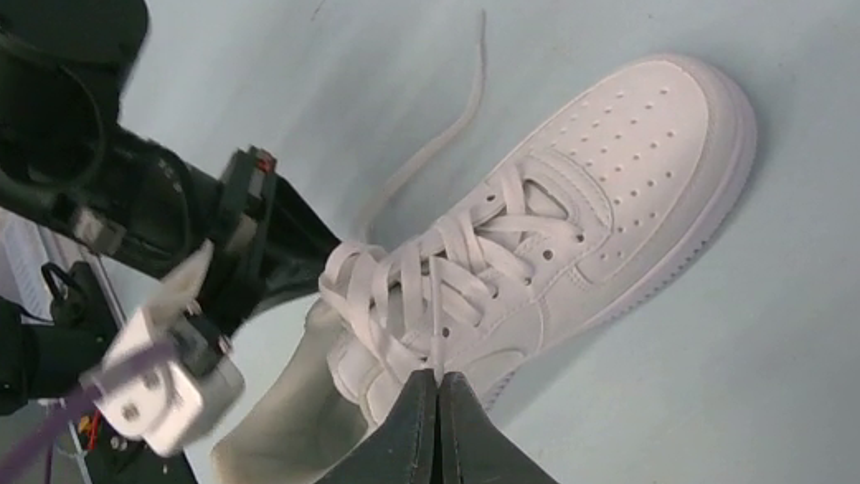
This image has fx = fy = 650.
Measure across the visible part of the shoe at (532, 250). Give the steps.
Real size ≈ 28.0 cm
Edge pixels: (213, 452), (751, 113)
Apparent size = √((751 − 213)² + (452 − 113)²) = 636 px
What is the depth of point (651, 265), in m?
0.271
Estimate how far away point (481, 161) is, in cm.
36.3
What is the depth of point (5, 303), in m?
0.487
